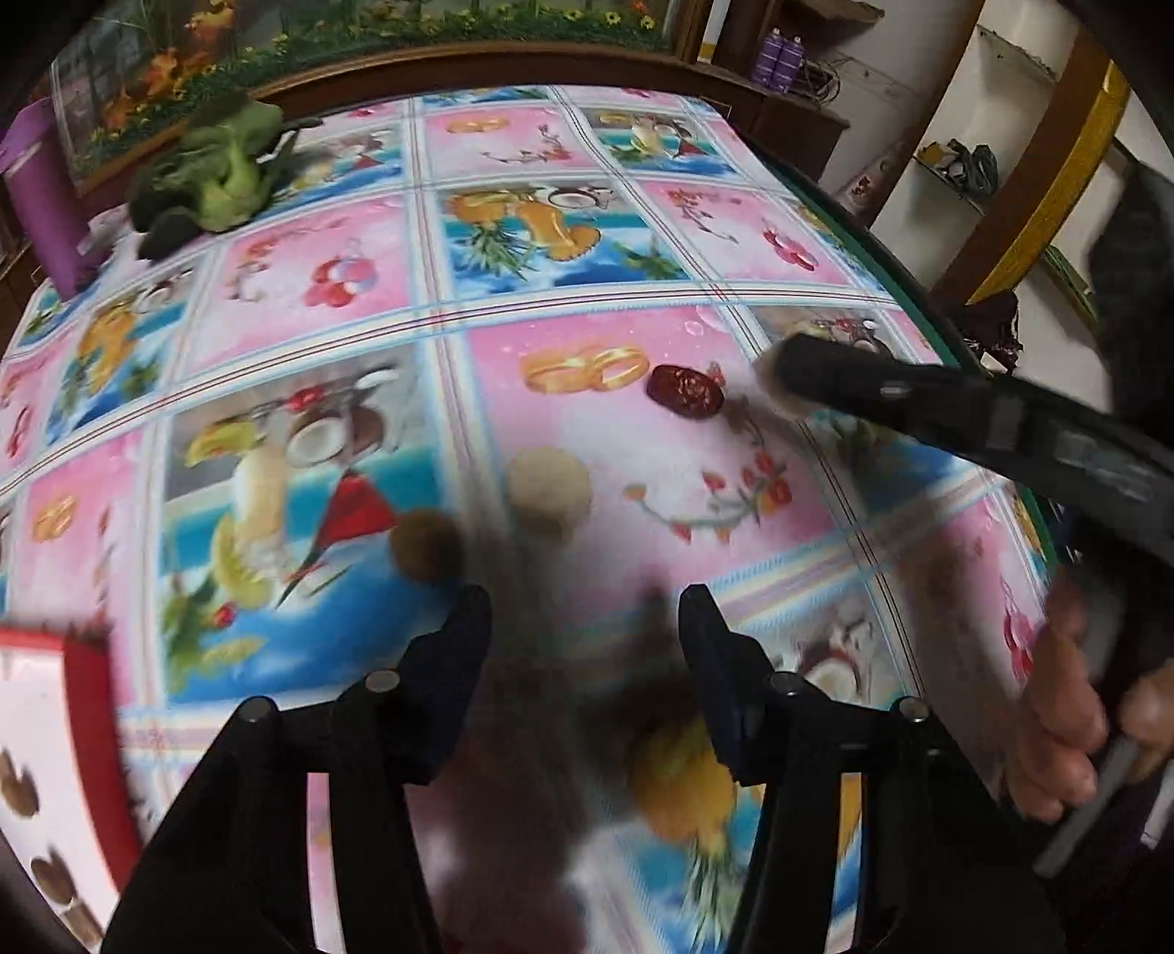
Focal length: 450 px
To fit around the red date, the fingers should spread 0.019 metres.
In the real world, the longest dimension of the red date is about 0.031 metres.
Checking the red date against the brown round fruit, the one with less depth is the brown round fruit.
